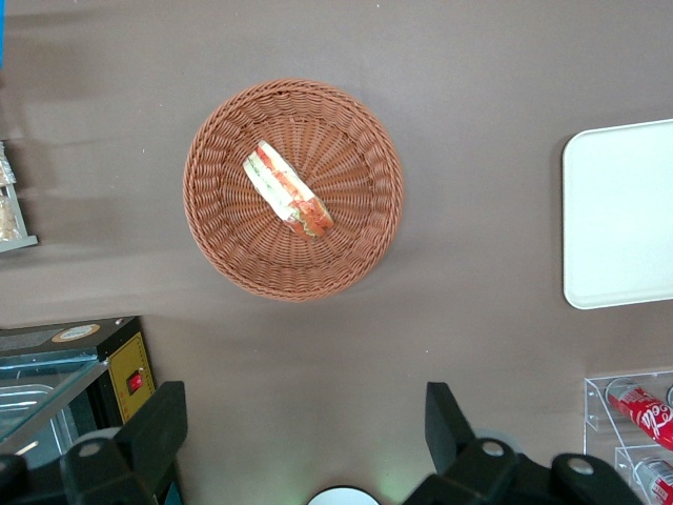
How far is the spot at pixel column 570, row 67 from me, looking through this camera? I'd estimate 0.553 meters.
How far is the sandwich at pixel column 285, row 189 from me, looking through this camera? I'd estimate 0.489 meters.
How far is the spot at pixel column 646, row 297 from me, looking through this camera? I'd estimate 0.620 meters.
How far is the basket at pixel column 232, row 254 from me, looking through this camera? I'd estimate 0.585 meters.
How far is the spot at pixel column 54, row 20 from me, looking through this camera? I'd estimate 0.551 meters.
